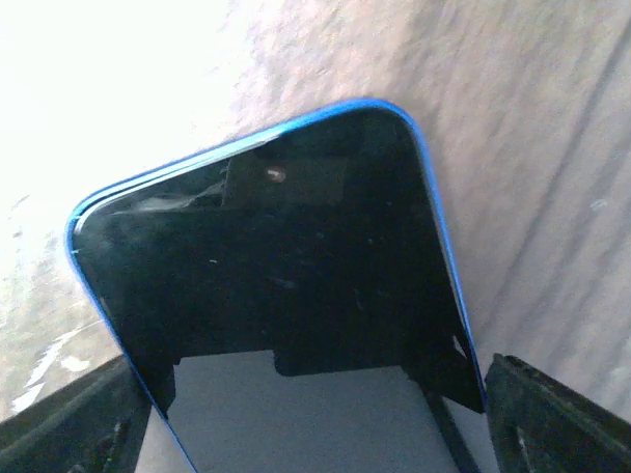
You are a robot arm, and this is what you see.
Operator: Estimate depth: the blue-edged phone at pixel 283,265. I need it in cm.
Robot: 8.9
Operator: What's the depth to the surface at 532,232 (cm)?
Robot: 9.3
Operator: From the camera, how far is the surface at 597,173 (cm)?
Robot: 9.0
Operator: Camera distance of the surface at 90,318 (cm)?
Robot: 9.1
